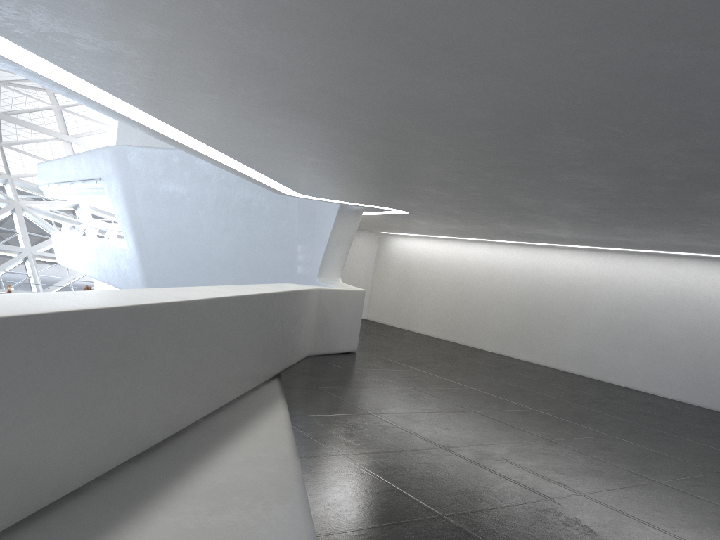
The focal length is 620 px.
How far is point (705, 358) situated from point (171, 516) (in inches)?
589

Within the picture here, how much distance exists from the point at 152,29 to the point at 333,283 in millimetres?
14249

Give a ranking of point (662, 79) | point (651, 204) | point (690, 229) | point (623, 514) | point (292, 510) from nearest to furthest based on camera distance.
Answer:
point (662, 79) < point (292, 510) < point (623, 514) < point (651, 204) < point (690, 229)

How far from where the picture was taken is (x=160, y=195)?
2394 cm

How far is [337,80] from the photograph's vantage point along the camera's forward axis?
5.10 metres

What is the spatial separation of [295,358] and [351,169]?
18.4 feet

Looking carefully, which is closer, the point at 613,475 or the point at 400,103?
the point at 400,103

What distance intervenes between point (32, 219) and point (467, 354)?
40709 millimetres

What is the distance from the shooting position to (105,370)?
5901 millimetres

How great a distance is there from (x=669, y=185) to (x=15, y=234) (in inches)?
1943

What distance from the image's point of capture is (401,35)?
398cm

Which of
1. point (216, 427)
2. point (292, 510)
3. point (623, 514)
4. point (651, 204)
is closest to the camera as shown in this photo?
point (292, 510)

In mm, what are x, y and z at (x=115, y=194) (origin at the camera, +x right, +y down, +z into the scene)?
(-10162, -3144, 25934)

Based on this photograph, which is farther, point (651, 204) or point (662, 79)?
point (651, 204)

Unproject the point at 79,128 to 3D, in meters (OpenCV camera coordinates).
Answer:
(-23.09, -11.65, 51.25)

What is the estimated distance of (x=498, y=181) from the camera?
366 inches

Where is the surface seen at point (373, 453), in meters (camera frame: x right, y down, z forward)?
(0.18, 2.37, 8.04)

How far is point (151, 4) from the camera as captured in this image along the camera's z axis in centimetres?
395

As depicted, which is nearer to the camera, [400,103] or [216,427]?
[400,103]

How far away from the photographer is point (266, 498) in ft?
20.8

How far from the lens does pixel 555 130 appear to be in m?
5.89

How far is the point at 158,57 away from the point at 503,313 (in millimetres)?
18091

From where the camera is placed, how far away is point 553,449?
9574 millimetres
